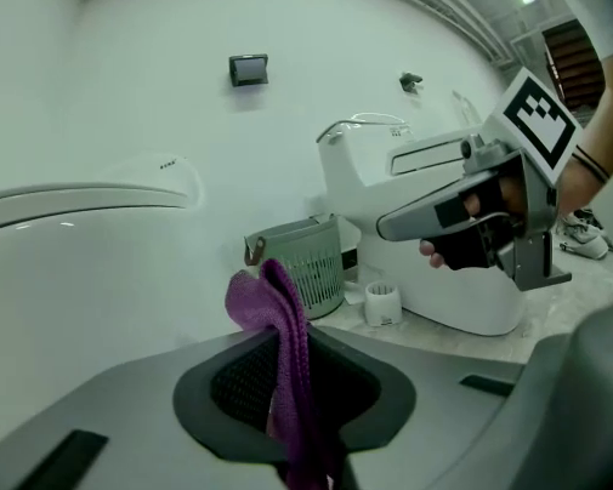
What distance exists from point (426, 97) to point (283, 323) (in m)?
1.955

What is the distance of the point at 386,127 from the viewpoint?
0.615 meters

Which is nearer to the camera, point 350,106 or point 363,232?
point 363,232

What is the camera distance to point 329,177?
67.0 cm

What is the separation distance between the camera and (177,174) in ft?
1.247

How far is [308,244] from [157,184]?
0.449m

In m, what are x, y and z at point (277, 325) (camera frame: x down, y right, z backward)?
(0.045, -0.016, -0.098)

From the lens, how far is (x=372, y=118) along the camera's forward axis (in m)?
0.597

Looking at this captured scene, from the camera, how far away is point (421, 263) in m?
0.477

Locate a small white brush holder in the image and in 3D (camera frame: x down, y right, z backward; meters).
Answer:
(381, 303), at (0.169, 0.217, -0.504)

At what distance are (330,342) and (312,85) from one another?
3.832ft

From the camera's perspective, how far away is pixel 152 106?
542mm

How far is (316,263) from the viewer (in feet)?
1.922

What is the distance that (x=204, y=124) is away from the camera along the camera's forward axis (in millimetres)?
655

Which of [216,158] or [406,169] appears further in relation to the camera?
[216,158]

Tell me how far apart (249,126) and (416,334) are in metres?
1.013

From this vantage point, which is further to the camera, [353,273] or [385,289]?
[353,273]

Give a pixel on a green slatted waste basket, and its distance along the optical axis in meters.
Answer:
[299, 265], 0.563 meters

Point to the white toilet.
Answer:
(45, 292)

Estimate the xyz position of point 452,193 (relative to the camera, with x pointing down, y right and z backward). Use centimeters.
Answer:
(-3.8, 11.1, -11.9)

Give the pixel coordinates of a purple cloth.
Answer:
(285,379)
